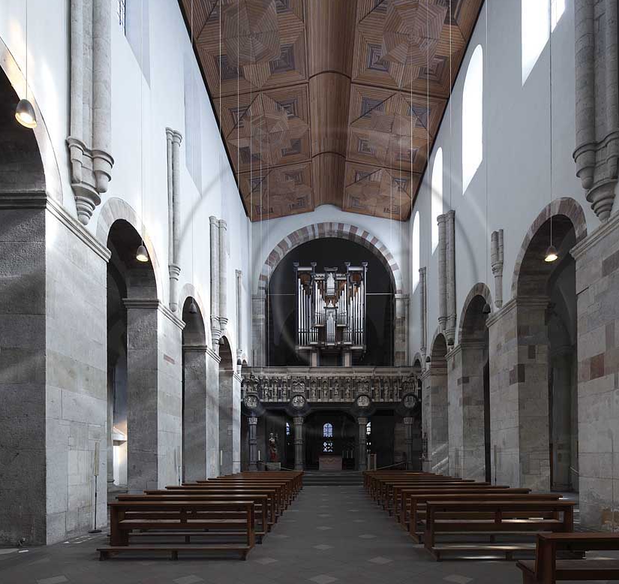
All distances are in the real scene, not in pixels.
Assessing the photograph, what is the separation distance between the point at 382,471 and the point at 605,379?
11350 millimetres

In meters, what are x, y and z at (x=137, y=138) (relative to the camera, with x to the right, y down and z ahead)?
(-3.08, -2.76, 11.26)

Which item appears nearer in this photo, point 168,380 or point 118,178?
point 118,178

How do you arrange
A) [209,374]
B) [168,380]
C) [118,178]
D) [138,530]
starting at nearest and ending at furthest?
[138,530]
[118,178]
[168,380]
[209,374]

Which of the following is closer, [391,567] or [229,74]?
[391,567]

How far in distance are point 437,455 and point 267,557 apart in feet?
45.6

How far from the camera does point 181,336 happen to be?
14.7 m

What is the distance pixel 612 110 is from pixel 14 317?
24.9ft

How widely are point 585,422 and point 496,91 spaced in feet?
25.3

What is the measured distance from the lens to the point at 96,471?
27.6ft

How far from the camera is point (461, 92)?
1640 centimetres

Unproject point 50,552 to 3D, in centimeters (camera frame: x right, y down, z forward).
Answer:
(-269, 271, 652)

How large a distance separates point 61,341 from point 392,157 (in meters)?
16.8

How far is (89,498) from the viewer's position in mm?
8187

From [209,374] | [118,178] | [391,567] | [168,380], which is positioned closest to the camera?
[391,567]

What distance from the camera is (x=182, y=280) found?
1416cm

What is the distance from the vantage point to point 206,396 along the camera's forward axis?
53.7 ft

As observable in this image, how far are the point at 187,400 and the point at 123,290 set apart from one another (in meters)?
3.69

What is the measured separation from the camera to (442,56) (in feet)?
53.3

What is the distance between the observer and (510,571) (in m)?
5.49

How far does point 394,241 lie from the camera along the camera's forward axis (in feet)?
92.3

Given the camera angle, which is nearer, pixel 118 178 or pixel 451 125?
pixel 118 178

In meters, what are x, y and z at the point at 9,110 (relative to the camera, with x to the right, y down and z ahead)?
(-3.22, -1.94, 6.78)
